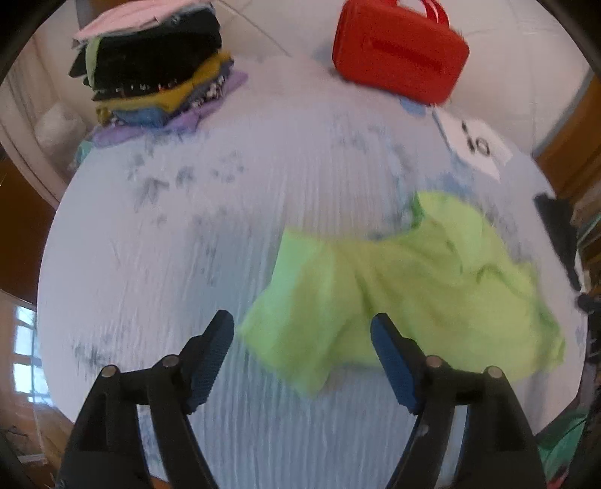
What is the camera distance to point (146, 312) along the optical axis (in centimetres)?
20.4

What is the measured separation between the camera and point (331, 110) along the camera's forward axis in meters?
0.369

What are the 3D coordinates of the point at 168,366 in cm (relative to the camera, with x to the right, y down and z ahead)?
(-5.0, 4.4, 6.8)

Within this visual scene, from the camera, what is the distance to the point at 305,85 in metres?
0.406

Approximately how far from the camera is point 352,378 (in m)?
0.198

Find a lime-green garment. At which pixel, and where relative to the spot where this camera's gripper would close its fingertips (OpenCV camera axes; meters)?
[409,297], offset (0.115, 0.015, 0.085)

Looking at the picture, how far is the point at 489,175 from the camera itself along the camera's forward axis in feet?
1.184

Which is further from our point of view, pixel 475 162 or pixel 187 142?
pixel 475 162

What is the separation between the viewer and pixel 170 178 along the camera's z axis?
0.276m

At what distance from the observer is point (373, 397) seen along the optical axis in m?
0.190

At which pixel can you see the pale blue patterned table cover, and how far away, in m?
(180, 240), 0.240 m

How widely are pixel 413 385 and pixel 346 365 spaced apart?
155mm

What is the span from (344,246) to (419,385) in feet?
0.544

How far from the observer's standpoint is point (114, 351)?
0.179 meters

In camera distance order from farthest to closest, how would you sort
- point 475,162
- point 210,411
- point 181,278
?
point 475,162, point 181,278, point 210,411

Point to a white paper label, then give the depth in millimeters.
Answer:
[474, 144], 401 millimeters

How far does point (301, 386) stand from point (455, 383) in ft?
0.522

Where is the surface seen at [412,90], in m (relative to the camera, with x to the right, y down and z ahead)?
(0.270, -0.378, 0.401)

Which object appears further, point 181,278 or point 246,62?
point 246,62

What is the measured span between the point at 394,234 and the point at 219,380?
25.6 centimetres
